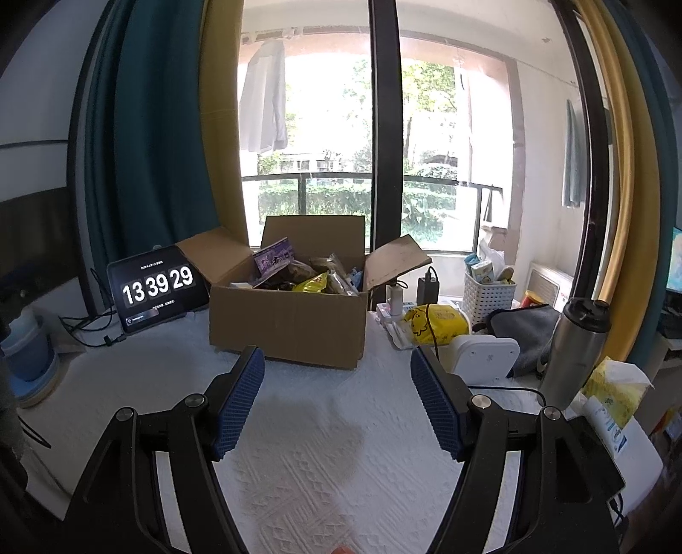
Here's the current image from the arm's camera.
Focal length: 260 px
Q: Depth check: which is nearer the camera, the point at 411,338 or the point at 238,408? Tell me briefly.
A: The point at 238,408 is the nearer one.
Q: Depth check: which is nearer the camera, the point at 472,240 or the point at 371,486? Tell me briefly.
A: The point at 371,486 is the nearer one.
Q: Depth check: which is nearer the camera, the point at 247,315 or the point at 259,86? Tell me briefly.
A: The point at 247,315 is the nearer one.
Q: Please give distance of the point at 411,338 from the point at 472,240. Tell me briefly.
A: Straight line: 200.6 centimeters.
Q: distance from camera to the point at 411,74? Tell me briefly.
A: The depth is 173.6 centimeters.
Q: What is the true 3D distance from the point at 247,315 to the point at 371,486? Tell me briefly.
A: It comes to 31.6 centimeters.
